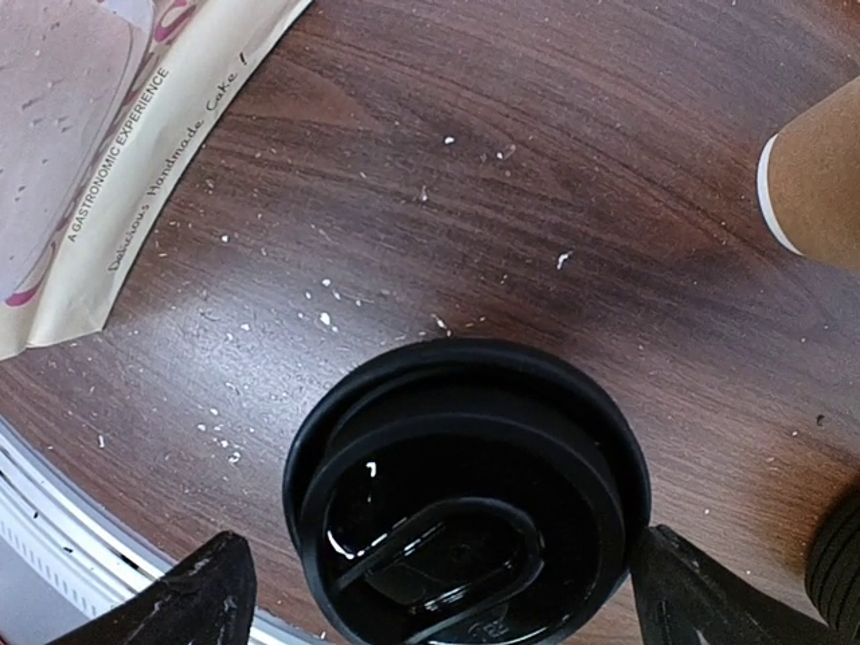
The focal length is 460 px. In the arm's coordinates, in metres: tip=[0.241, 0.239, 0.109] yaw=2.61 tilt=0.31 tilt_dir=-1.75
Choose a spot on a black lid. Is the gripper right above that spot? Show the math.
Black lid: at (466, 497)
Spot straight below the gripper: (443, 563)
Error right in the picture: about 0.005 m
Error up in the picture: about 0.019 m
Picture right, in the arm's axes = (cos(yaw), sin(yaw)) = (cos(2.61), sin(2.61)) = (-0.862, 0.507)
Picture up, in the arm's axes = (-sin(yaw), cos(yaw)) = (-0.507, -0.862)
Move = error right * picture right + error up * picture up = 0.005 * (-0.862, 0.507) + 0.019 * (-0.507, -0.862) = (-0.014, -0.014) m
Goal = tip + move = (0.241, 0.239) + (-0.014, -0.014) = (0.227, 0.225) m
Distance to move = sqrt((-0.014)^2 + (-0.014)^2) = 0.01980 m
Lined up (within 0.02 m)? 0.01980 < 0.02, so yes
